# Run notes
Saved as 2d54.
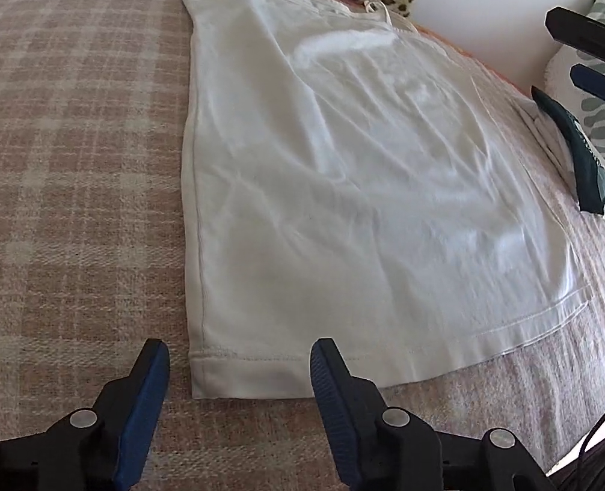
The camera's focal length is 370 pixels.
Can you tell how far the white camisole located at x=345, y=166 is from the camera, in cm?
19.4
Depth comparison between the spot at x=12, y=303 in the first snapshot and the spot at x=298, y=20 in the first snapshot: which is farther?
spot at x=298, y=20 in the first snapshot
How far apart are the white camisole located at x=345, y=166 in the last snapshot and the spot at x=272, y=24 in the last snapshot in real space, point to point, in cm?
16.1
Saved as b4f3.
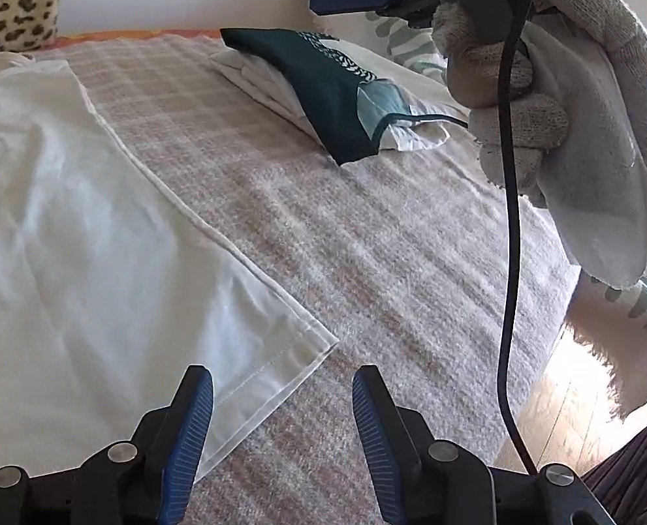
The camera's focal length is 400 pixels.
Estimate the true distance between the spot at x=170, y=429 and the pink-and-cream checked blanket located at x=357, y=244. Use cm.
19.8
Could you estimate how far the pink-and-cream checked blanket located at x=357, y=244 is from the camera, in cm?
26.2
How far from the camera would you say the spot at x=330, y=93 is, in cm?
32.0
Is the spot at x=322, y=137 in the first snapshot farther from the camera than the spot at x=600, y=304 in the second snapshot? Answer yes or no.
no
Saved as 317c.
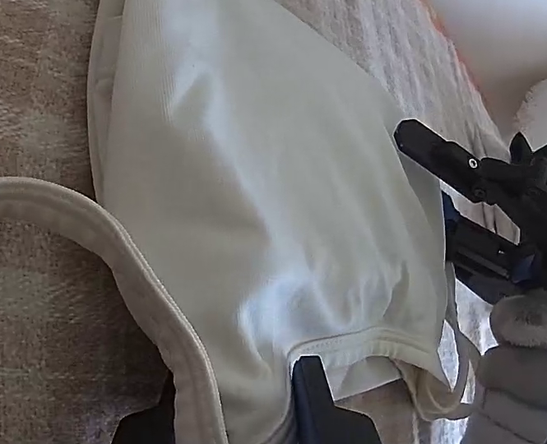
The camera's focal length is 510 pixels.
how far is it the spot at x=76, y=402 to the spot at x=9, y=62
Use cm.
7.2
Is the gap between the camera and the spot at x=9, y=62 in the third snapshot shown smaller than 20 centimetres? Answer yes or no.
yes
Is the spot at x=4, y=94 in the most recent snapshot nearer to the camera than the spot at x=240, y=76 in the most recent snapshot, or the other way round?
spot at x=4, y=94 in the most recent snapshot
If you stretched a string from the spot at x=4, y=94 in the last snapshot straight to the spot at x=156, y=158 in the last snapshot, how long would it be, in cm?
3.7
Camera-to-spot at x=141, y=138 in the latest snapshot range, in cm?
11.2
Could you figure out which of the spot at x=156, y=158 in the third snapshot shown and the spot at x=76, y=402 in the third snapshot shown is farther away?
spot at x=156, y=158 in the third snapshot shown
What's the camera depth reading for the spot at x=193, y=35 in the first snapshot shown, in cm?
21.7
